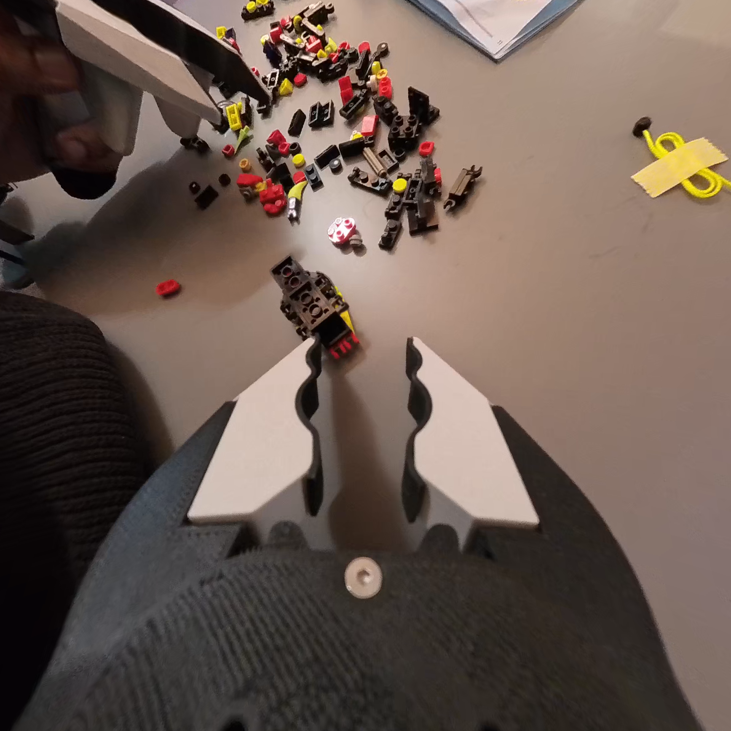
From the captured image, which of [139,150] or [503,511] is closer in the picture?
[503,511]

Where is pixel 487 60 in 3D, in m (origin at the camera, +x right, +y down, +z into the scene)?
(0.074, -0.187, 0.188)

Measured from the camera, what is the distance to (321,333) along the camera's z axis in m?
0.154

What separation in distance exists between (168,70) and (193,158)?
10.6cm

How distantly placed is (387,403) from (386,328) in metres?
0.040

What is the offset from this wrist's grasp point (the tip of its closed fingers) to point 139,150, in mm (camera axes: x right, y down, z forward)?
(-188, -164, 102)

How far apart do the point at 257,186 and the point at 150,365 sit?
0.137 meters

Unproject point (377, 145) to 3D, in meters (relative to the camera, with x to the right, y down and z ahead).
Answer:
(0.008, -0.139, 0.194)

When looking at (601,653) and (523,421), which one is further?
(523,421)

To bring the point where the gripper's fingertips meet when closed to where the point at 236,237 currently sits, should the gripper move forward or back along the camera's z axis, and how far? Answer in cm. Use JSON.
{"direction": "forward", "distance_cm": 5.3}

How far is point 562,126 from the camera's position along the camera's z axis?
0.164 metres

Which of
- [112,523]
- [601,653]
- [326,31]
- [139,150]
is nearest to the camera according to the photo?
[601,653]

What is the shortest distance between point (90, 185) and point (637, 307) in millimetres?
340

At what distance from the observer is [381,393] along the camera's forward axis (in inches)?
6.09

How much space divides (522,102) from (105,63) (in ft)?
0.686

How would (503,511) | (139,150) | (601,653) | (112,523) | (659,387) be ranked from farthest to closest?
(139,150) → (112,523) → (659,387) → (503,511) → (601,653)

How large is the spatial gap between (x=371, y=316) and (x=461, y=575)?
132mm

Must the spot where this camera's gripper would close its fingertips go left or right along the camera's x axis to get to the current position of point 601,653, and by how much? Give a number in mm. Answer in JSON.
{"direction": "right", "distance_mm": 33}

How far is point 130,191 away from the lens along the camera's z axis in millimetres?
246

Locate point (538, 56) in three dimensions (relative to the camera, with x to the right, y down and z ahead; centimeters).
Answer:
(10.1, -18.0, 17.9)

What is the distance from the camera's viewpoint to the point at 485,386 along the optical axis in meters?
0.143

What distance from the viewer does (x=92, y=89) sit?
0.510ft

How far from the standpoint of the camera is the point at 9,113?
176mm

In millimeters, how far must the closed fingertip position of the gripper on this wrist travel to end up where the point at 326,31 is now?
254

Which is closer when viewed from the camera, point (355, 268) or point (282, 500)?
point (282, 500)

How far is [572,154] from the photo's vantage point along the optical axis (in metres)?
0.159

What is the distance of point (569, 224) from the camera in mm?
151
